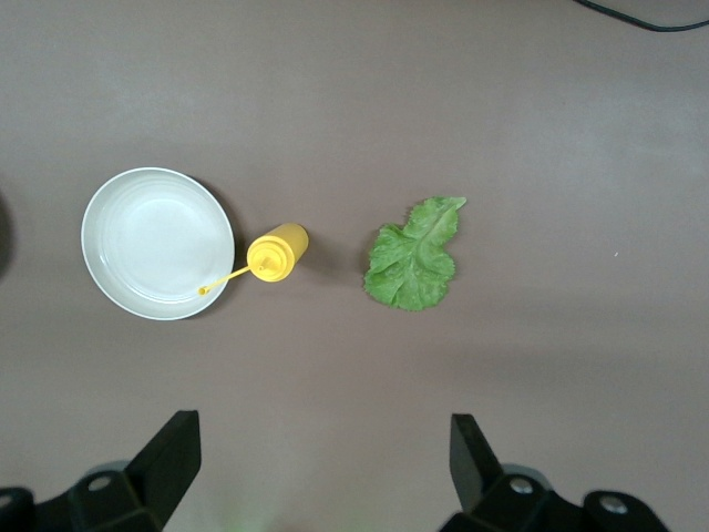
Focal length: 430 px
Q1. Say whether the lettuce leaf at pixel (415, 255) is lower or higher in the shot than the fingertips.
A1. Higher.

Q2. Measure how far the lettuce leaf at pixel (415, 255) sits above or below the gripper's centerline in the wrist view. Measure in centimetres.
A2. Up: 3.0 cm.

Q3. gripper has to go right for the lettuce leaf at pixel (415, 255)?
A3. Yes.

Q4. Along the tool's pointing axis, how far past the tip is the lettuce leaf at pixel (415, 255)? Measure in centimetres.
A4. Approx. 39.9 cm.

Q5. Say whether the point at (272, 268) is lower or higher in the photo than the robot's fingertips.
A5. Higher.

